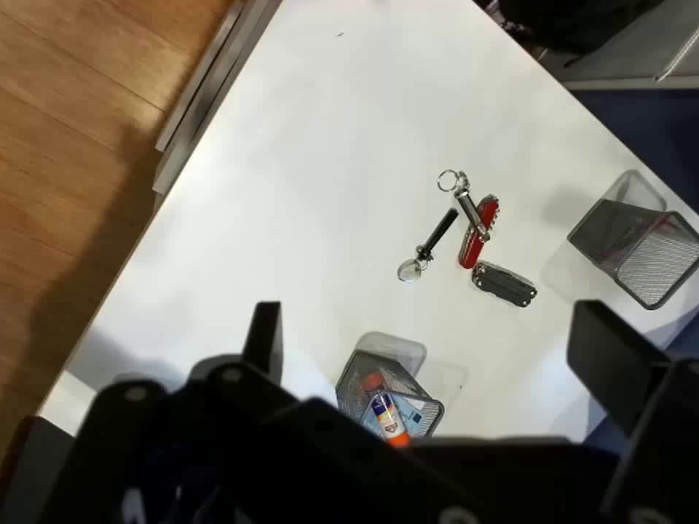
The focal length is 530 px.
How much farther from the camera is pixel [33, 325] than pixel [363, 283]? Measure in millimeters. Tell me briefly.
The front-to-back separation from pixel [363, 283] back to pixel [33, 325] is 794 mm.
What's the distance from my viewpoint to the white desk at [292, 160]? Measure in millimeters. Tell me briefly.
The white desk at [292, 160] is at a depth of 578 mm.
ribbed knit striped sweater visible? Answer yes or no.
No.
